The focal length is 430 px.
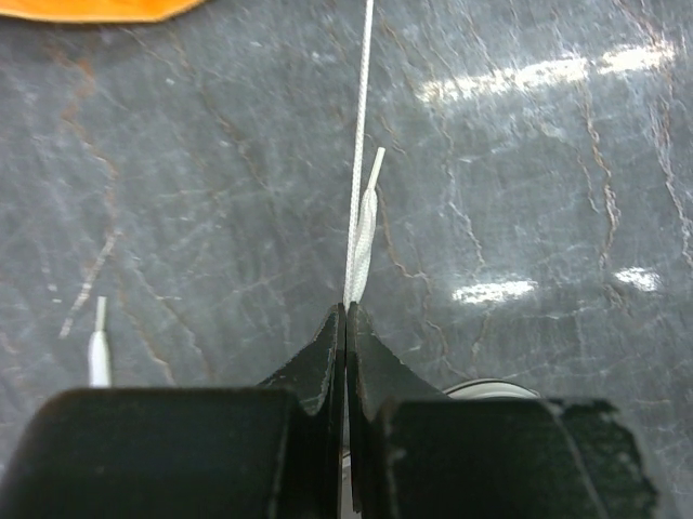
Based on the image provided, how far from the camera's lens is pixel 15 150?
0.700ft

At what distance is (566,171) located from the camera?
0.176 meters

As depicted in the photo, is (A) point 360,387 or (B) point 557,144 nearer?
(A) point 360,387

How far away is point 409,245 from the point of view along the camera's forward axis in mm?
189

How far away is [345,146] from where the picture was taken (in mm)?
189

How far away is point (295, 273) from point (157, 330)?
7.8 cm

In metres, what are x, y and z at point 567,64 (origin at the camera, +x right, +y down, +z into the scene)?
(0.088, -0.081, 0.172)

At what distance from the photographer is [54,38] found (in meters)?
0.204

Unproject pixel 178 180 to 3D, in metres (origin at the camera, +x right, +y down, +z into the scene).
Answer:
(-0.083, -0.039, 0.202)

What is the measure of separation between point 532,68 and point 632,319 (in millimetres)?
114

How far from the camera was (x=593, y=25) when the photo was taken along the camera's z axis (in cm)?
16.9

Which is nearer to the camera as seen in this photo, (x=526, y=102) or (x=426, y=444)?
(x=426, y=444)

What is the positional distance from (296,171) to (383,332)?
8.4cm

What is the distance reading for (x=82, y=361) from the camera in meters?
0.220

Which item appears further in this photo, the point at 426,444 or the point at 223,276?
the point at 223,276

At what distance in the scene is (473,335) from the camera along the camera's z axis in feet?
0.619

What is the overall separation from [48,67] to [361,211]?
0.171 m
